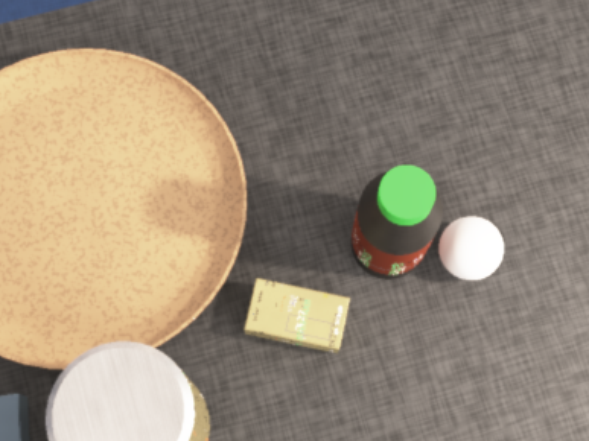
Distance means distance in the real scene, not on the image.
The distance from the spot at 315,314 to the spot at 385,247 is 7.5 cm.
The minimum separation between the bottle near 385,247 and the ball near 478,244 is 0.7 cm.
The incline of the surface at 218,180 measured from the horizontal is 17 degrees.
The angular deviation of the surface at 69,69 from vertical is 63 degrees.
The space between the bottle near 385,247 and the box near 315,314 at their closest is 2.3 cm.
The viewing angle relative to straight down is 16 degrees.
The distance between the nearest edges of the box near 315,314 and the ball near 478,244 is 6.3 cm.
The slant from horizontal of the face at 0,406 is 0 degrees.
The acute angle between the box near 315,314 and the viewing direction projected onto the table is 78 degrees.
